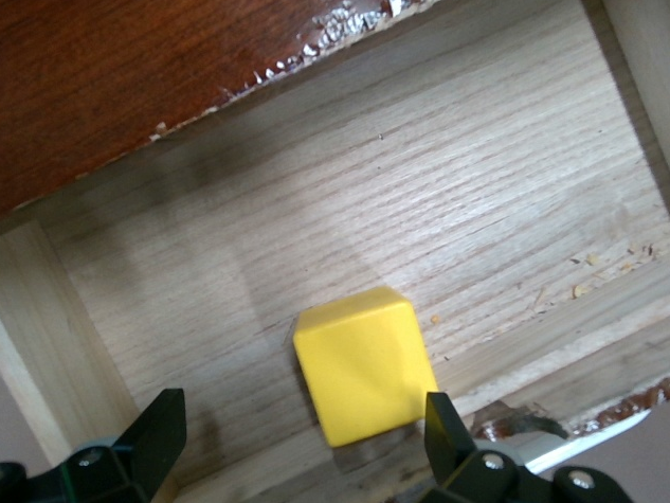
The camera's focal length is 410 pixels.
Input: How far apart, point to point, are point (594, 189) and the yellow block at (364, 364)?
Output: Looks like 6.0 inches.
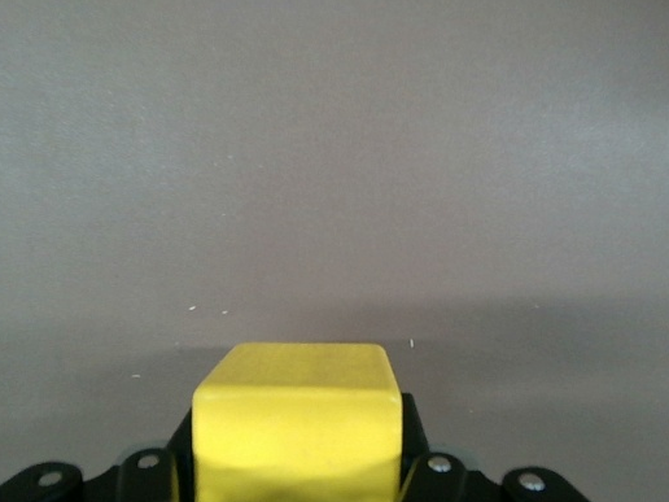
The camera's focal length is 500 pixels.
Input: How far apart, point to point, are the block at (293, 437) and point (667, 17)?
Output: Looks like 9.0 inches.
